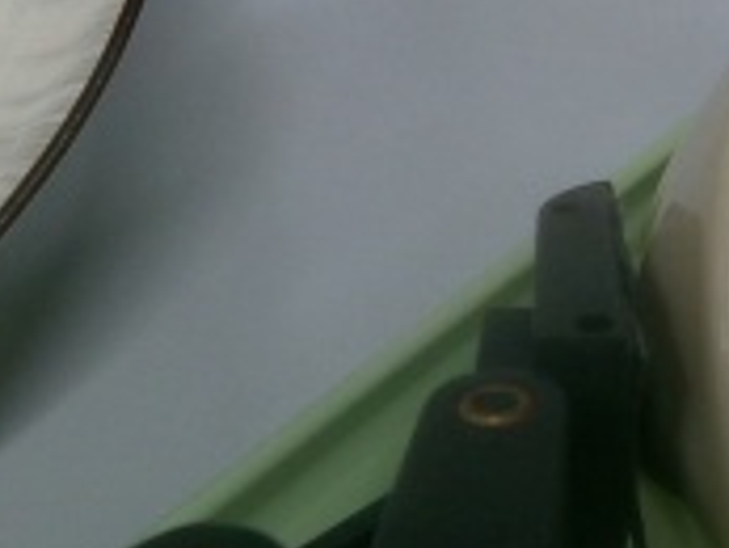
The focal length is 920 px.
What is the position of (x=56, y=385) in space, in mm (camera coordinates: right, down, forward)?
(-36, 13, 123)

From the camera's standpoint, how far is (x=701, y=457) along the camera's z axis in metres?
0.068

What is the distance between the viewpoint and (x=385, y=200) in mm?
136

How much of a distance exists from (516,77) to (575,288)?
7.1cm

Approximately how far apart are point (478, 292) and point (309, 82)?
0.041 metres

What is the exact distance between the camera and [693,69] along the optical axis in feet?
0.496

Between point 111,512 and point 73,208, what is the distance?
0.038 meters

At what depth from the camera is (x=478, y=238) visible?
13.6cm

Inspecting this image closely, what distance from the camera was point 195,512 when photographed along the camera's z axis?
0.372 feet

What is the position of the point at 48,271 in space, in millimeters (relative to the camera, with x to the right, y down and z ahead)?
(-38, -1, 126)

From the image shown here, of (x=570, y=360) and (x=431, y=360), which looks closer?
(x=570, y=360)

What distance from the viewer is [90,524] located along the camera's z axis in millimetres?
119

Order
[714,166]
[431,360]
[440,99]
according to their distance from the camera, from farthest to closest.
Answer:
1. [440,99]
2. [431,360]
3. [714,166]

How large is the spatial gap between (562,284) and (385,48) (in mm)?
70

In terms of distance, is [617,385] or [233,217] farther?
[233,217]

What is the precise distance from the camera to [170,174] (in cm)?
13.2

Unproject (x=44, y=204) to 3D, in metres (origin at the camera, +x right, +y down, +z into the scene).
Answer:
(-0.040, -0.009, 0.128)

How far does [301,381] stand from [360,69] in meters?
0.047

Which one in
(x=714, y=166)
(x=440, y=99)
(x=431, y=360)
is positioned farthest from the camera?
(x=440, y=99)

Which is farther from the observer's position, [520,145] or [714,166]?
[520,145]

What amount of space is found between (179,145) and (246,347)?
30mm

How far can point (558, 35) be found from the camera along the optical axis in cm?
14.8

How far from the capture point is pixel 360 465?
12.0 cm
